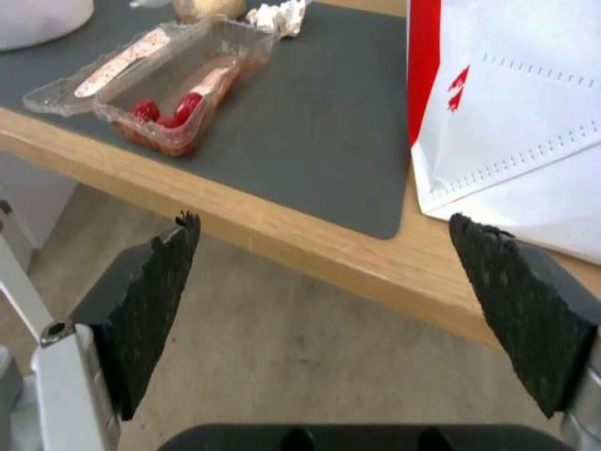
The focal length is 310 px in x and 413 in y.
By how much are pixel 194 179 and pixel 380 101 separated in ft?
0.72

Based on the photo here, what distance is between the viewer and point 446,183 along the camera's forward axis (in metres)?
0.24

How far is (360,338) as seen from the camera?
1.06 metres

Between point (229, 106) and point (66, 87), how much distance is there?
18.9 centimetres

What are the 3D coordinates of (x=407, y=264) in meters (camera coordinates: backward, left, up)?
(-0.232, -0.080, -0.022)

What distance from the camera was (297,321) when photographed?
3.552ft

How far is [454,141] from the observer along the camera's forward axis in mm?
223

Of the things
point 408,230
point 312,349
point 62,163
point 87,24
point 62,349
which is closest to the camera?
point 62,349

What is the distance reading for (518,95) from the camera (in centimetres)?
19.3

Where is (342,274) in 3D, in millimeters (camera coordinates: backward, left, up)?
(-236, -31, -28)

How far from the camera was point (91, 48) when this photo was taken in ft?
1.31

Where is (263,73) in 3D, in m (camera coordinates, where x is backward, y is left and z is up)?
(-0.383, 0.049, 0.144)

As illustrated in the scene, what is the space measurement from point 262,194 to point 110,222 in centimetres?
129.4

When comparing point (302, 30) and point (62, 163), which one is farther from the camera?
point (302, 30)

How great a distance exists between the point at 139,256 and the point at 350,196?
20.0 centimetres

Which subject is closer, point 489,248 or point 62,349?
point 62,349

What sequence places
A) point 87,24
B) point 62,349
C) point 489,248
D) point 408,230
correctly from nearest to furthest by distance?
point 62,349
point 489,248
point 408,230
point 87,24

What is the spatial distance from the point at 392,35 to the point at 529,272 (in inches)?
18.21

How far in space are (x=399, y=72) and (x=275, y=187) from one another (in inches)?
9.53

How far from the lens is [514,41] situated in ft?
0.60

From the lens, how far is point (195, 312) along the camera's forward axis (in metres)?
1.07

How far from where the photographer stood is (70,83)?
1.143 feet
